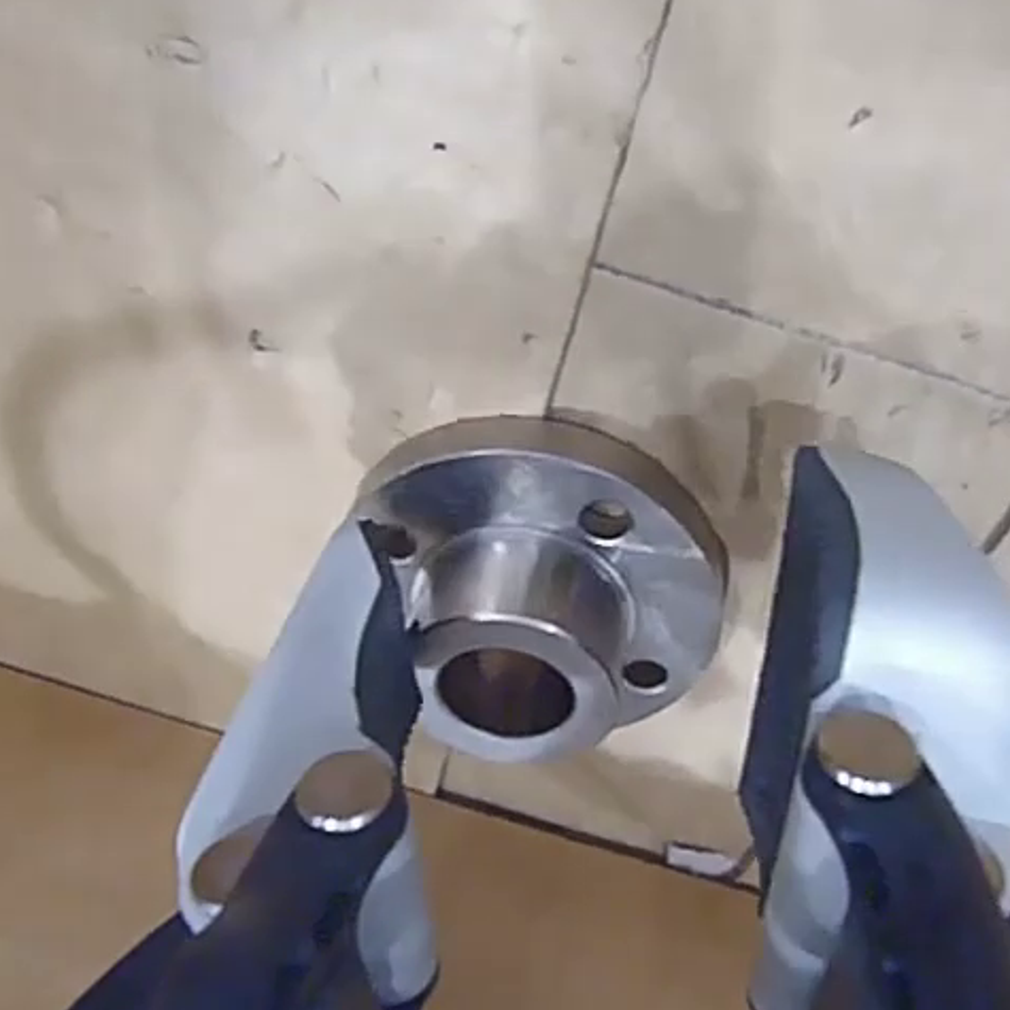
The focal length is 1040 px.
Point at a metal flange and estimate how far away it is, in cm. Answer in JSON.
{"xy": [562, 573], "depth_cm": 13.7}
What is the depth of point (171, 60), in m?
0.114
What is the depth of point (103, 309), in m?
0.138
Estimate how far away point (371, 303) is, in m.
0.131
